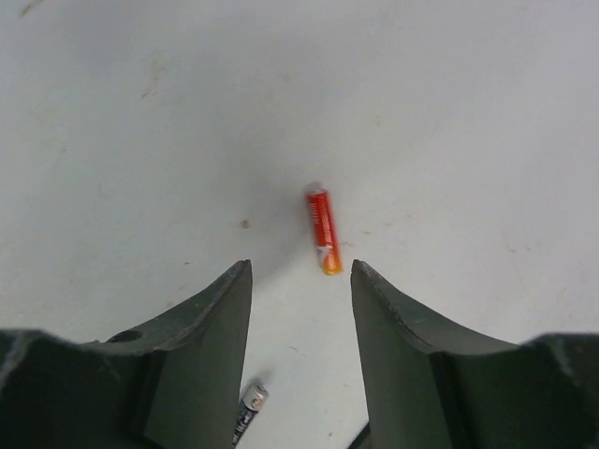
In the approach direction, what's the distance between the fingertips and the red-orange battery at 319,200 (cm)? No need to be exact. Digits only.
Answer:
4
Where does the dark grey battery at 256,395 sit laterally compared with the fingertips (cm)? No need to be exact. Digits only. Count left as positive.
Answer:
+2
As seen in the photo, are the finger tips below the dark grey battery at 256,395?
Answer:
no
